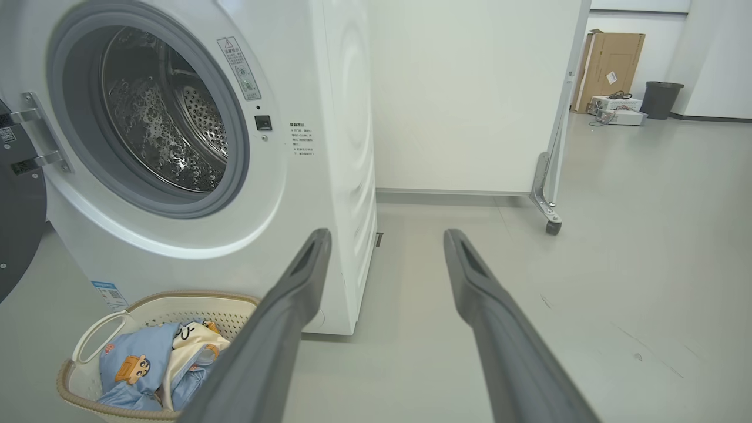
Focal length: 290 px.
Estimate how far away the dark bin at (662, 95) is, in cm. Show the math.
Actual span ≈ 27.5 cm
Endpoints: (657, 119), (665, 82)
Span in the image = sqrt((665 - 657)^2 + (119 - 82)^2) = 38 px
Distance = focal length * actual span / span in the image = 290 * 27.5 / 38 = 209.9 cm
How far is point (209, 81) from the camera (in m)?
0.386
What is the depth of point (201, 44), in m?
0.372
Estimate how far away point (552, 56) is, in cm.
82.8
